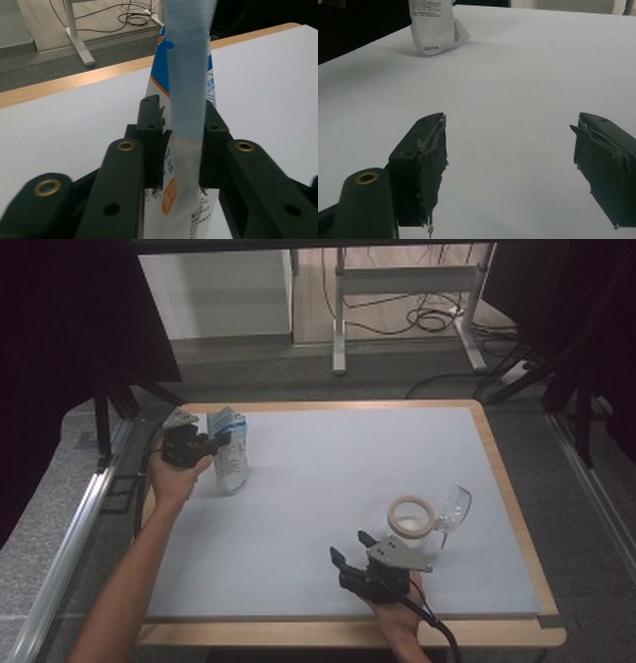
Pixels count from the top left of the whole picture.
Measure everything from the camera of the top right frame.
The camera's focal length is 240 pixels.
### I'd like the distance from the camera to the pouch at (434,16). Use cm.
33

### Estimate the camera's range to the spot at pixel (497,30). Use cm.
40

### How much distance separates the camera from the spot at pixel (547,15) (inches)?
17

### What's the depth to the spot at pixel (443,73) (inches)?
12

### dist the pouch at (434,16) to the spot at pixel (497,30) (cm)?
12

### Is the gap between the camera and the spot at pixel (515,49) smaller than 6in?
no

